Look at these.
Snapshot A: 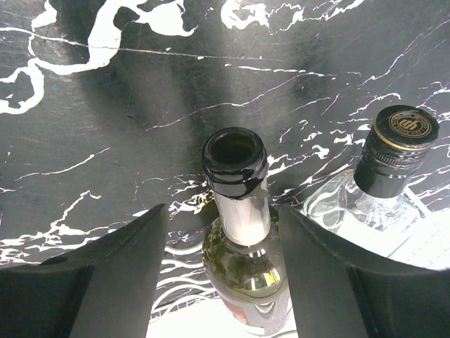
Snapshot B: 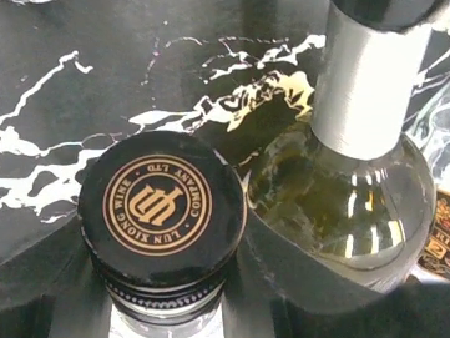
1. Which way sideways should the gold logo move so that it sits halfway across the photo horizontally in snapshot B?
right
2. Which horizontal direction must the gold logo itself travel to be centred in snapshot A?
left
